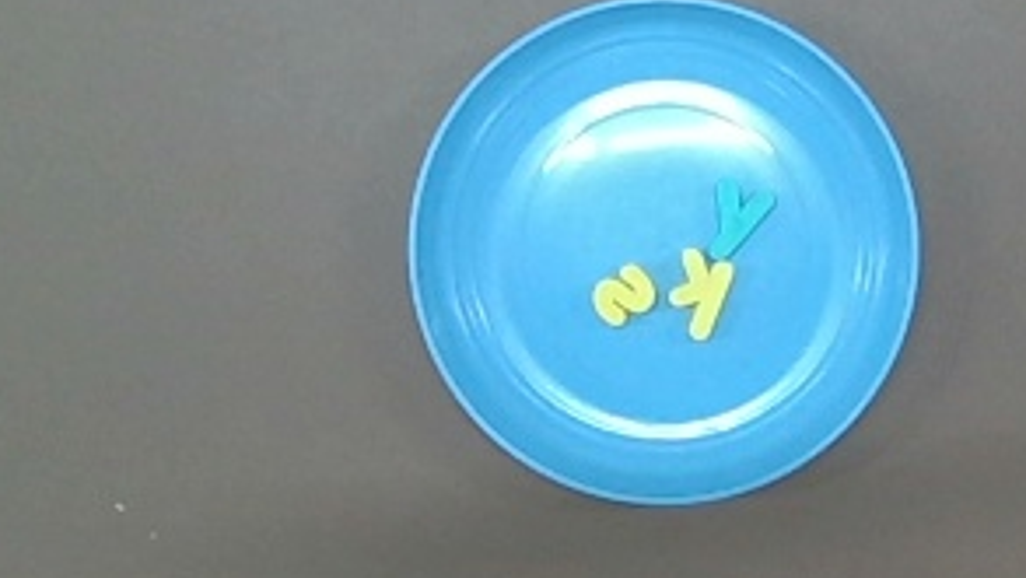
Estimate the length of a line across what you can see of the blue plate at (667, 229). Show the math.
True size ≈ 19.7 cm
Edges: (411, 250), (919, 250)
Size in the image = 919 - 411 = 508 px
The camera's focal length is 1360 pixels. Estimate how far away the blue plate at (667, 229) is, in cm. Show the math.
Depth = focal length * true size / size in the image = 1360 * 19.7 / 508 = 52.7 cm
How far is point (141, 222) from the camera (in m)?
0.548
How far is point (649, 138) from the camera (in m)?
0.540
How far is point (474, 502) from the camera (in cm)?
55.9
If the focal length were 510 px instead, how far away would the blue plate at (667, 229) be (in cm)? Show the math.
Depth = focal length * true size / size in the image = 510 * 19.7 / 508 = 19.8 cm
